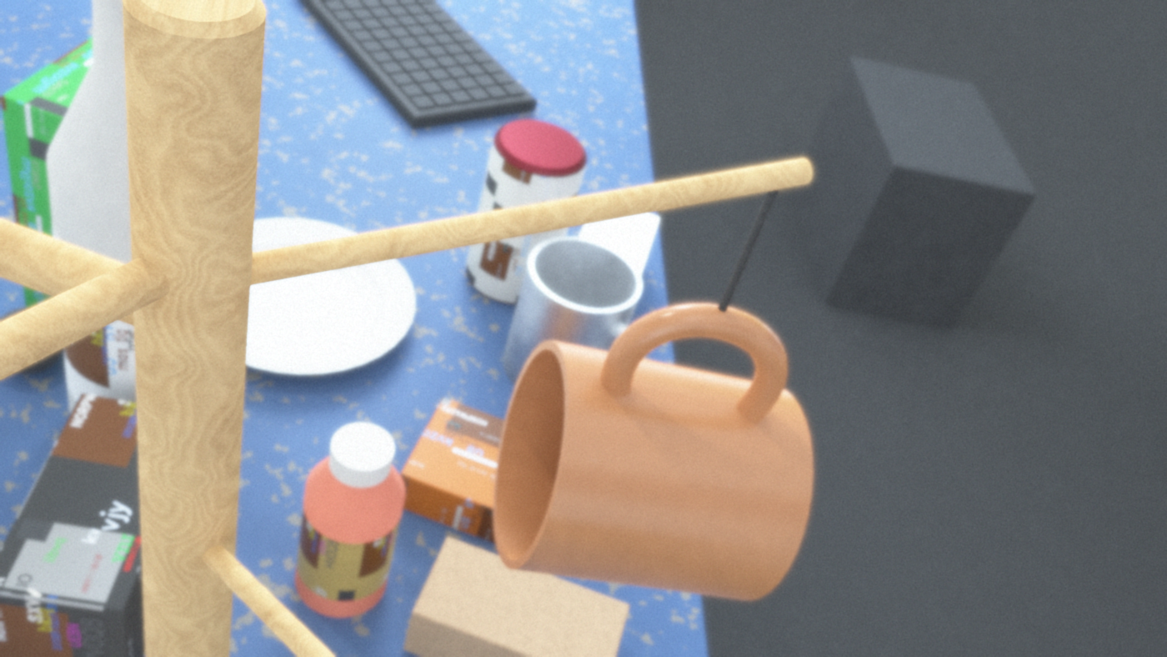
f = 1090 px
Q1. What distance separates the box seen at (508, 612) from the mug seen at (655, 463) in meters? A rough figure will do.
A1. 0.27 metres

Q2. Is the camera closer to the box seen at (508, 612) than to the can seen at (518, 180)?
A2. yes

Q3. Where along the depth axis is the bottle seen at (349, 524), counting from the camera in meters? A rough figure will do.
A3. 0.53 metres

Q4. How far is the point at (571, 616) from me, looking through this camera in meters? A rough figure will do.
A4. 0.57 metres

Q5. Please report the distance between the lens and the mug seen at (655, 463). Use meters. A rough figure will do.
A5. 0.33 metres

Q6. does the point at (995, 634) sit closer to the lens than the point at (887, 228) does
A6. yes

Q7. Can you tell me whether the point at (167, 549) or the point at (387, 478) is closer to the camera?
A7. the point at (167, 549)

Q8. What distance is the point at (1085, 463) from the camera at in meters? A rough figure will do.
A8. 2.10 metres

